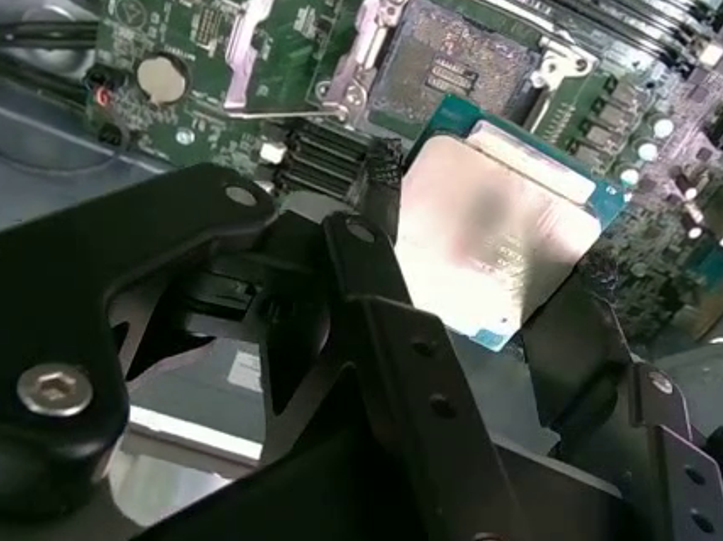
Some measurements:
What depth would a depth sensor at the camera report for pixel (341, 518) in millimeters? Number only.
67
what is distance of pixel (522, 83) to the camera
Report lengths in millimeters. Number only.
282
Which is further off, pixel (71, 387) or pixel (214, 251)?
pixel (214, 251)
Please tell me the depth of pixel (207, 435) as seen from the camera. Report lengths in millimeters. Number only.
205
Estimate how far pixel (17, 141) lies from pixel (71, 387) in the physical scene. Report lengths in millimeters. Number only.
271
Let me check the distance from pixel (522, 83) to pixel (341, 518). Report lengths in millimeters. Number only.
249
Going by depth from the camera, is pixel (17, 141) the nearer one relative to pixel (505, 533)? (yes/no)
No.
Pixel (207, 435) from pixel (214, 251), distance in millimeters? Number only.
121
